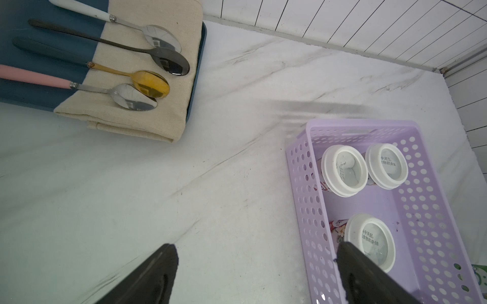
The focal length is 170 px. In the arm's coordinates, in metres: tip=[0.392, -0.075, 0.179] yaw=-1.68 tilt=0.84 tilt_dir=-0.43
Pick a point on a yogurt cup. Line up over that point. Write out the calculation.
Yogurt cup: pixel (362, 230)
Going straight down, the gripper lands at: (213, 226)
Offset right in the picture ≈ 0.179 m
Offset up in the picture ≈ -0.005 m
Picture right, in the arm's axes = (cos(yaw), sin(yaw)) = (cos(-1.68), sin(-1.68)) = (-0.109, -0.994)
Picture up, in the arm's axes = (-sin(yaw), cos(yaw)) = (0.994, -0.109)
Move = offset right · picture right + offset up · picture up = 0.179 · (-0.109, -0.994) + (-0.005) · (0.994, -0.109) = (-0.024, -0.177) m
Goal = tip + move = (0.392, -0.075) + (-0.024, -0.177) = (0.368, -0.252) m
Length of the move = √((-0.024)² + (-0.177)²) = 0.179 m
Already lined up (within 0.02 m)? 0.179 ≥ 0.02, so no
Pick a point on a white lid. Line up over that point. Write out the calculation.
White lid: pixel (386, 162)
Going straight down, the gripper lands at: (213, 226)
Offset right in the picture ≈ 0.265 m
Offset up in the picture ≈ 0.089 m
Picture right, in the arm's axes = (cos(yaw), sin(yaw)) = (cos(-1.68), sin(-1.68)) = (-0.109, -0.994)
Picture up, in the arm's axes = (-sin(yaw), cos(yaw)) = (0.994, -0.109)
Move = offset right · picture right + offset up · picture up = 0.265 · (-0.109, -0.994) + 0.089 · (0.994, -0.109) = (0.060, -0.273) m
Goal = tip + move = (0.392, -0.075) + (0.060, -0.273) = (0.452, -0.348) m
Length of the move = √(0.060² + (-0.273)²) = 0.280 m
Already lined up (within 0.02 m)? 0.280 ≥ 0.02, so no
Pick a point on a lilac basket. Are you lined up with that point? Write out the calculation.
Lilac basket: pixel (411, 208)
Going straight down, the gripper lands at: (213, 226)
Offset right in the picture ≈ 0.376 m
Offset up in the picture ≈ 0.021 m
Picture right, in the arm's axes = (cos(yaw), sin(yaw)) = (cos(-1.68), sin(-1.68)) = (-0.109, -0.994)
Picture up, in the arm's axes = (-sin(yaw), cos(yaw)) = (0.994, -0.109)
Move = offset right · picture right + offset up · picture up = 0.376 · (-0.109, -0.994) + 0.021 · (0.994, -0.109) = (-0.020, -0.376) m
Goal = tip + move = (0.392, -0.075) + (-0.020, -0.376) = (0.372, -0.451) m
Length of the move = √((-0.020)² + (-0.376)²) = 0.377 m
Lined up (within 0.02 m)? 0.377 ≥ 0.02, so no
